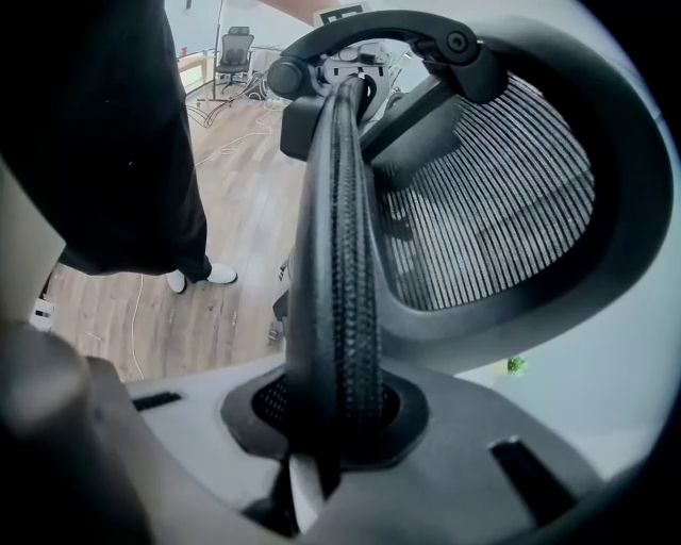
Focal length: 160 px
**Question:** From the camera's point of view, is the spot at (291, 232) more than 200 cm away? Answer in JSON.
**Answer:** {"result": false}

